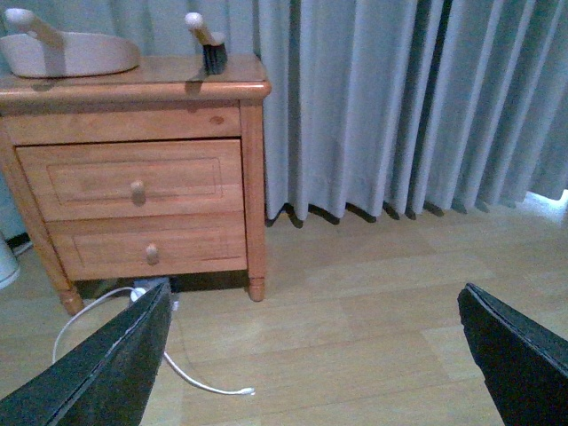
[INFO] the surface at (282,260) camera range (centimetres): 102.5
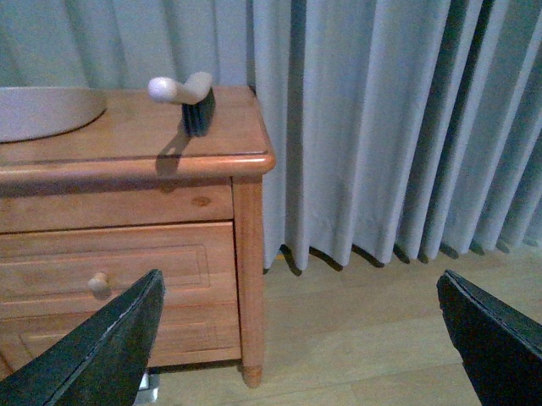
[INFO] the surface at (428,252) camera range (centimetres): 97.1
